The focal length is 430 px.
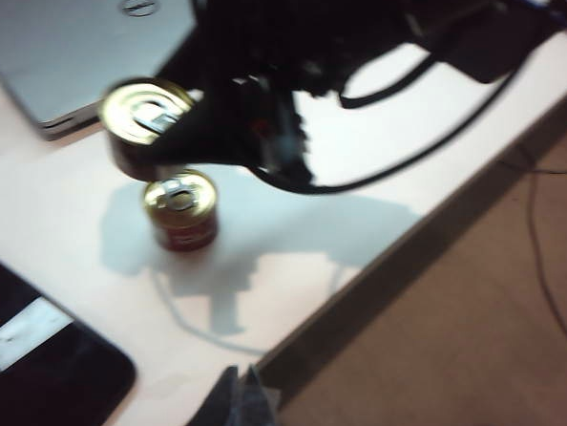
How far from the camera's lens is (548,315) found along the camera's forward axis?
1.15 meters

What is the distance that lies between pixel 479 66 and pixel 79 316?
47.2cm

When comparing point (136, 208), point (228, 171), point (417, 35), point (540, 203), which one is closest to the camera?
point (417, 35)

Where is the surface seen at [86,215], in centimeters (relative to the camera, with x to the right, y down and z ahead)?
(-15.4, 0.2, 34.0)

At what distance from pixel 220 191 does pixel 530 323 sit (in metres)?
1.08

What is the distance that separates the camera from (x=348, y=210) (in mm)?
362

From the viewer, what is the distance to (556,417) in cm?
100.3

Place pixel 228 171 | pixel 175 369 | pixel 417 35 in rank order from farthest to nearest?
pixel 228 171 > pixel 175 369 > pixel 417 35

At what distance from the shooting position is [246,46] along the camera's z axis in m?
0.20

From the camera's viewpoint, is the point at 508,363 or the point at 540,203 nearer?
the point at 508,363

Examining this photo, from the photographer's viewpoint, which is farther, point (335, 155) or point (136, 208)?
point (335, 155)

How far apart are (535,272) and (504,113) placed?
951 millimetres

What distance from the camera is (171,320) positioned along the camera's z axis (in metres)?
0.30

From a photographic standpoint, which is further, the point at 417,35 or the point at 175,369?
the point at 175,369

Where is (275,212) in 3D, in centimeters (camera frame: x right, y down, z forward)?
(-0.7, 0.0, 35.5)

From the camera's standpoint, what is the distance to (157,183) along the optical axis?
1.025 feet

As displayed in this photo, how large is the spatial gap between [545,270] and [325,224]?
44.89 inches

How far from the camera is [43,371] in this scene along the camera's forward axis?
263mm

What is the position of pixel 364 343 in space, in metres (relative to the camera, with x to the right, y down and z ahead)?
(0.199, 0.322, 1.075)

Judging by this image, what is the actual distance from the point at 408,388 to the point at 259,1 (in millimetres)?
1015

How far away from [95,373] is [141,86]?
0.17m

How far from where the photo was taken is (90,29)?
44.3 centimetres

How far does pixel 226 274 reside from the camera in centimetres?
31.9
